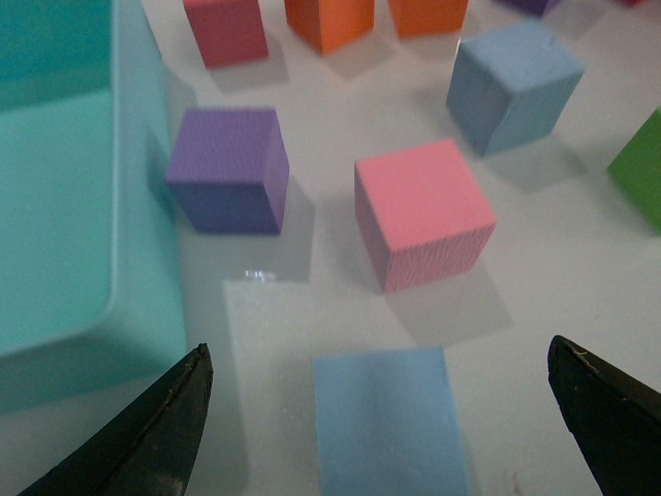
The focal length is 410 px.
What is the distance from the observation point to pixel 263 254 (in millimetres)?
295

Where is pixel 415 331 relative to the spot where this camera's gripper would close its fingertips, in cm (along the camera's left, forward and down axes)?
(-4.6, 16.0, 2.8)

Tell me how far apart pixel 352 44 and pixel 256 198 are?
23.6 cm

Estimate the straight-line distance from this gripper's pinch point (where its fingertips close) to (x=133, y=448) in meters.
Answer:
0.06

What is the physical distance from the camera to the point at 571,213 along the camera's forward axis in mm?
300

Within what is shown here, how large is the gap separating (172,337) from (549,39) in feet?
1.07

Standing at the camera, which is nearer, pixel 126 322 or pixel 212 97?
pixel 126 322

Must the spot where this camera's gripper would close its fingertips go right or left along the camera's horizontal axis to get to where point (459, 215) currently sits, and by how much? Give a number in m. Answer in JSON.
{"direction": "right", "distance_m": 0.063}

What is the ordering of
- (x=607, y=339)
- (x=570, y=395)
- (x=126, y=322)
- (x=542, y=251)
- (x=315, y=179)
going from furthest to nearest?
(x=315, y=179), (x=542, y=251), (x=607, y=339), (x=126, y=322), (x=570, y=395)

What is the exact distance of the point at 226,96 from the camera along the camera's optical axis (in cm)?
37.6

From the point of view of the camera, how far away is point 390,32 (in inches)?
16.25

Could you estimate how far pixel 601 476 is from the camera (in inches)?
3.32

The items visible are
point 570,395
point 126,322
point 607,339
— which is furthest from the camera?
point 607,339

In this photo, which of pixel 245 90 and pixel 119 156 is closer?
pixel 119 156

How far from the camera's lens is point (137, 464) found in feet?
0.23

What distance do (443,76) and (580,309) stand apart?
23.7 cm

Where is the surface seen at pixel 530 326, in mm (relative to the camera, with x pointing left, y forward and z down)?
(-127, 261, 46)

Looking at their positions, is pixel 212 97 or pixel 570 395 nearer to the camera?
pixel 570 395

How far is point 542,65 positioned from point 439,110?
0.312ft

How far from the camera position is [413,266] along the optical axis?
9.64 inches

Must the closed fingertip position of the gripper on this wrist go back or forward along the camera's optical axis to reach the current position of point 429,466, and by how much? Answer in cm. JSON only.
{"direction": "forward", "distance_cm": 6.9}

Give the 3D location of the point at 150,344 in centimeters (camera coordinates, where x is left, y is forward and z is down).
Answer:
(9.1, 20.7, 4.6)

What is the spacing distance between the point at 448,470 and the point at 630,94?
368mm

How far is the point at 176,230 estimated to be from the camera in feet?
0.99

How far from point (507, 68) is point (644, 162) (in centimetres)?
11.6

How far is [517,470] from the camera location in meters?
0.22

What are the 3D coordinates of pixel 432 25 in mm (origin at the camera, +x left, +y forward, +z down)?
(-97, 390, -218)
